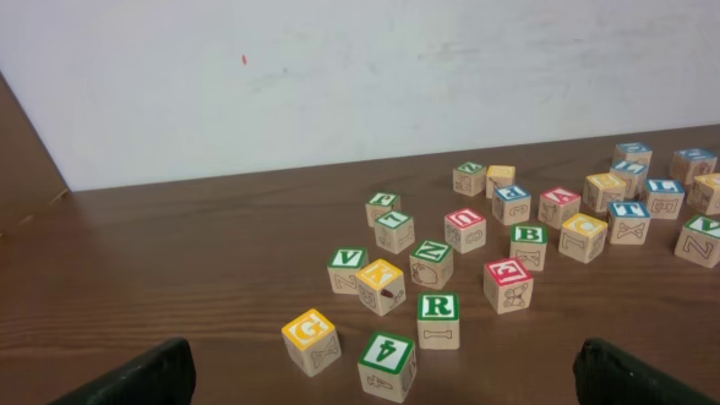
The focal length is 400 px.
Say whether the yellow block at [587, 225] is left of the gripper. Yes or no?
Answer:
no
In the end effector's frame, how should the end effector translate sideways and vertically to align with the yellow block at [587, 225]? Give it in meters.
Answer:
right 0.185 meters and down 0.089 meters
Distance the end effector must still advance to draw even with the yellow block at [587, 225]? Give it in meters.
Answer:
0.248 meters
